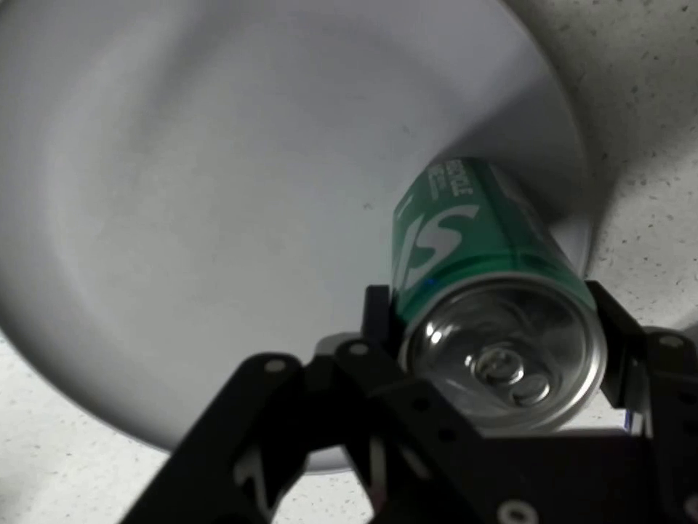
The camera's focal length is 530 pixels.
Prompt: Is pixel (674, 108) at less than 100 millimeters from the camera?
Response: nope

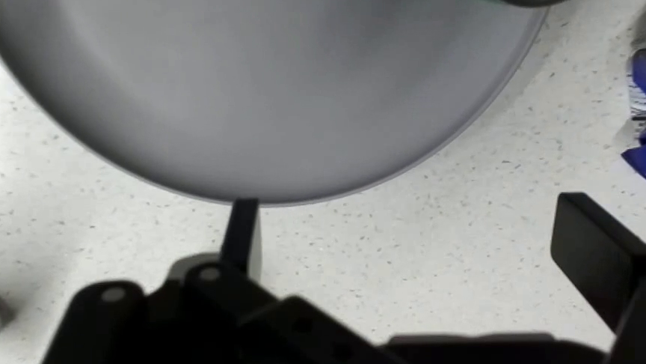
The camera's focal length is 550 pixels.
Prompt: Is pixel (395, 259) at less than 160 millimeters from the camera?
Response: nope

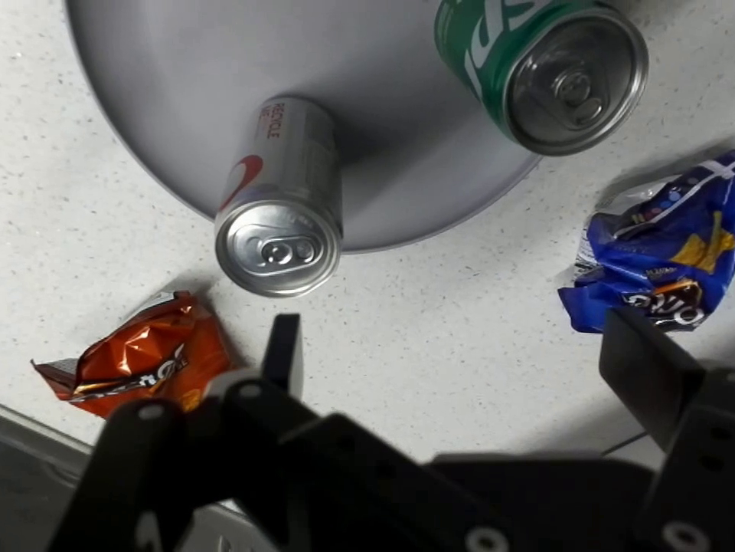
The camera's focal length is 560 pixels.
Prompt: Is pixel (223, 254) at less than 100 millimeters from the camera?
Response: nope

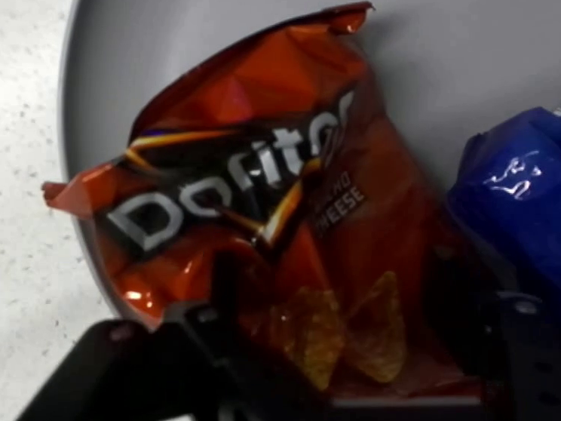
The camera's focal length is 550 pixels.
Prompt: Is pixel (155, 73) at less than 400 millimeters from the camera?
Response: yep

